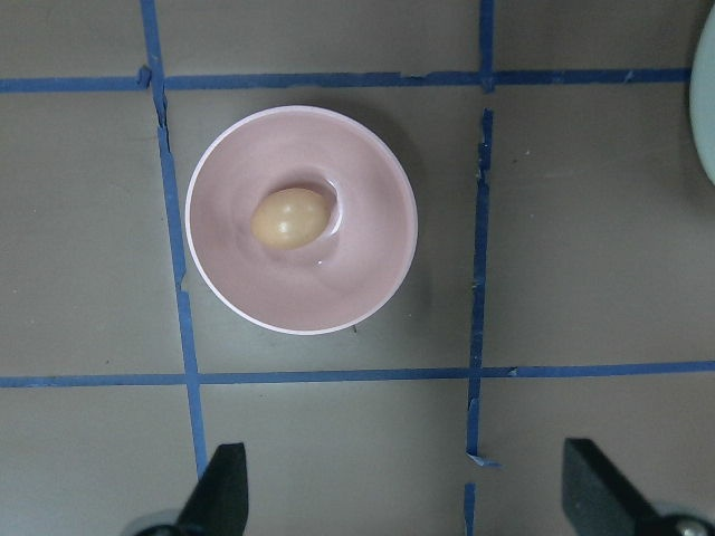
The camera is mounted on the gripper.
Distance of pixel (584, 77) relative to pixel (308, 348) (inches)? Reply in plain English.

Pixel (584, 77) lies at a distance from pixel (308, 348) of about 11.2 inches.

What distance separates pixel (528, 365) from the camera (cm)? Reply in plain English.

Along the camera's viewing axis, pixel (528, 365) is 42.3 centimetres out.

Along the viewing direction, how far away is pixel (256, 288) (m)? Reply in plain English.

The range from the camera to pixel (256, 288) is 0.355 metres.

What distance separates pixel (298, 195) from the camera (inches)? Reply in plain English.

From the lens, pixel (298, 195) is about 13.8 inches away.

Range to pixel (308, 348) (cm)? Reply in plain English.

Pixel (308, 348) appears at a camera distance of 41.2 centimetres.

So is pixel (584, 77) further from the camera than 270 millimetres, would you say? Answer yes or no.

yes

